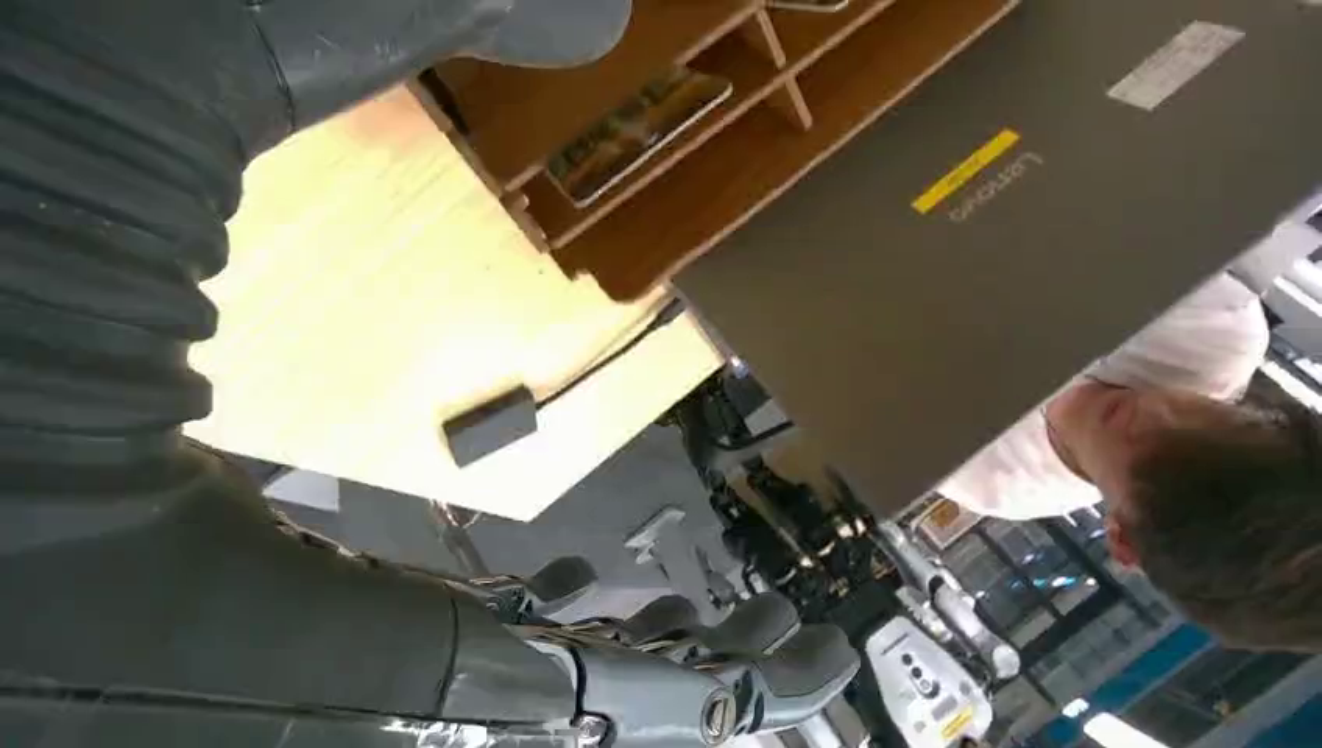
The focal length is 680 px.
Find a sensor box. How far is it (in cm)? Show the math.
Position in the image: (490, 423)
Opposite edges: (450, 446), (536, 404)
Size in the image = sqrt((536 - 450)^2 + (446 - 404)^2) = 96 px
Real size ≈ 7.1 cm
Depth = focal length * real size / size in the image = 680 * 7.1 / 96 = 50.3 cm
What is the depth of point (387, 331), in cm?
39.7
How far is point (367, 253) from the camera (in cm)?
35.1
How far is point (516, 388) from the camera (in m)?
0.52
